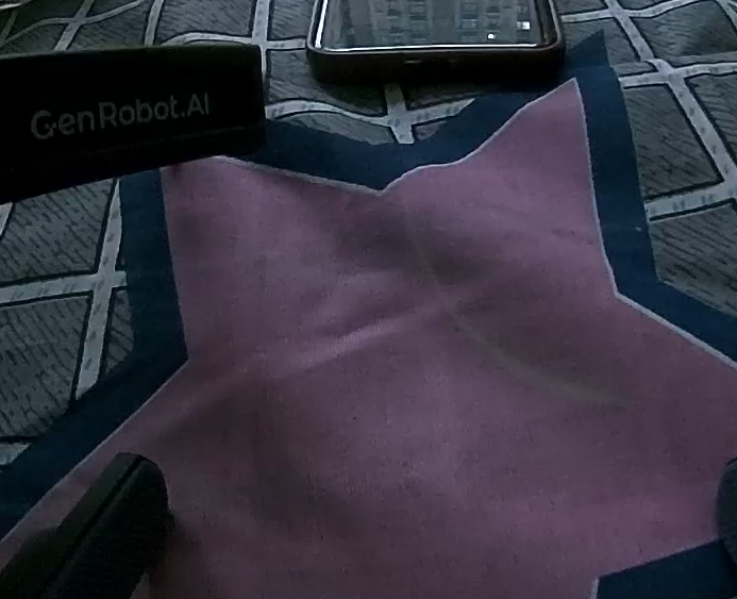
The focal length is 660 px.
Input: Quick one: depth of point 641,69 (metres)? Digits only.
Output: 0.17
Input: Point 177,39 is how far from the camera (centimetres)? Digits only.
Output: 19
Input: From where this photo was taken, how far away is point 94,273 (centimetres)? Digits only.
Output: 15
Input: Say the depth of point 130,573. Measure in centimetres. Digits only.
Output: 10
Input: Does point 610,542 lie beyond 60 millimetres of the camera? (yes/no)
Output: yes
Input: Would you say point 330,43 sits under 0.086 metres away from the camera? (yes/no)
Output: no
